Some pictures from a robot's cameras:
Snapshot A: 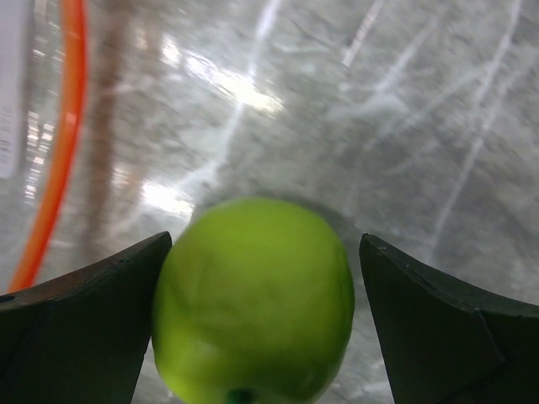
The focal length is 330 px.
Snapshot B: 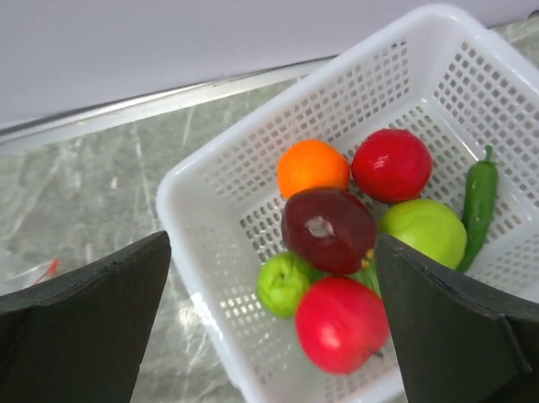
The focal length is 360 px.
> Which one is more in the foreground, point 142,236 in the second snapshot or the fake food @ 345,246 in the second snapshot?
the fake food @ 345,246 in the second snapshot
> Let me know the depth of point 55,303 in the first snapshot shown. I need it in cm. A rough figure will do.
roughly 7 cm
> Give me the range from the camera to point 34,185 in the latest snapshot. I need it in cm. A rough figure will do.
roughly 54 cm
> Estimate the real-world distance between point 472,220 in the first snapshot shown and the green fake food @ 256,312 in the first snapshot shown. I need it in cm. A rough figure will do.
roughly 12 cm
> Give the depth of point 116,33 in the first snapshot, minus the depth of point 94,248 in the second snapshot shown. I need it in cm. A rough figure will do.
-33 cm
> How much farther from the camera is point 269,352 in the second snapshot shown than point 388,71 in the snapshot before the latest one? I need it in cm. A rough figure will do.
18 cm
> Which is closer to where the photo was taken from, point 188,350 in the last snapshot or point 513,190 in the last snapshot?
point 513,190 in the last snapshot
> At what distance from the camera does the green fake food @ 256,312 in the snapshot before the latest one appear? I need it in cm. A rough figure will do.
roughly 10 cm
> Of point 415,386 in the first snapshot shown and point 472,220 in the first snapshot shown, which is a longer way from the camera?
point 472,220 in the first snapshot shown
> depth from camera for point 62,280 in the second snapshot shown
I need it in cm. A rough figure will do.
roughly 10 cm
